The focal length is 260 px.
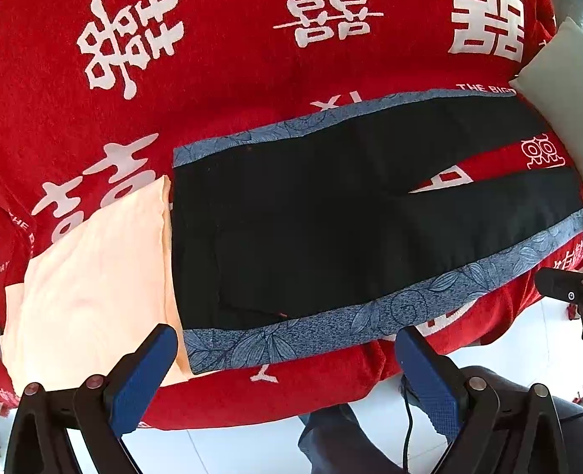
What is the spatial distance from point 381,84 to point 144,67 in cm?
43.9

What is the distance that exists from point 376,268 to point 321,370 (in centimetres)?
15.0

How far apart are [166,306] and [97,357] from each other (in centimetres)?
17.7

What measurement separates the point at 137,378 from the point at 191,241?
0.290 meters

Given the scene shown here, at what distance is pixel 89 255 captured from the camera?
1.217ft

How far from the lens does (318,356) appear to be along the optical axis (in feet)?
1.012

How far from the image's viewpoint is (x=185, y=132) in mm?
442

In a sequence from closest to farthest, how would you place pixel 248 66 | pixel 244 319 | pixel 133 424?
1. pixel 133 424
2. pixel 244 319
3. pixel 248 66

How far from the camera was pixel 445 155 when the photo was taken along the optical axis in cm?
35.8

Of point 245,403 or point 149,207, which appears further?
point 149,207

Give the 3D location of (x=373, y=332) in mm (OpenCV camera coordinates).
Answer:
(101, 115, 294)

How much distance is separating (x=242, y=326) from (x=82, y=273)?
1.080 feet

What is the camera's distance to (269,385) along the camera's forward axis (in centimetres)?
30.9

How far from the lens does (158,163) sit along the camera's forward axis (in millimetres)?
436

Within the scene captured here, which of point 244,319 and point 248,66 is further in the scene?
point 248,66

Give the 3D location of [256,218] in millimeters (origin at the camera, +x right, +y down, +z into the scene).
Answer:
(-47, -25, 350)

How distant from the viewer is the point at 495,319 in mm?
309

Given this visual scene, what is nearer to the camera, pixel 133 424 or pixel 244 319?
pixel 133 424

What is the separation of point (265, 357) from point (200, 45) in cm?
46.3

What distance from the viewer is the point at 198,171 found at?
39.0cm

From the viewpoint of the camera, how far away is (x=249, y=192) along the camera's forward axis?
0.367 meters

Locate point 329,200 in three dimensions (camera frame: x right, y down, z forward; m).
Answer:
(0.051, -0.049, 0.352)

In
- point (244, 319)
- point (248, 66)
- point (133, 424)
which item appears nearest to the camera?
point (133, 424)
